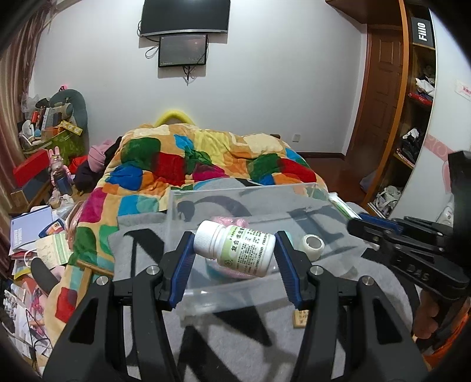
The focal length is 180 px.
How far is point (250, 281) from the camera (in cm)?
14.5
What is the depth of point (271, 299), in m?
0.190
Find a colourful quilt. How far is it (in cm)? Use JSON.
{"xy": [206, 159], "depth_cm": 78.1}
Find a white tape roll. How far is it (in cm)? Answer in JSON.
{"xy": [313, 244], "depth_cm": 25.6}
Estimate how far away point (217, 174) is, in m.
0.719
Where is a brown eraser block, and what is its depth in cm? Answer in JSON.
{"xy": [301, 319], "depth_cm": 16.0}
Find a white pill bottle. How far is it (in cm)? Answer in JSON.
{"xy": [235, 248], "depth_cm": 10.3}
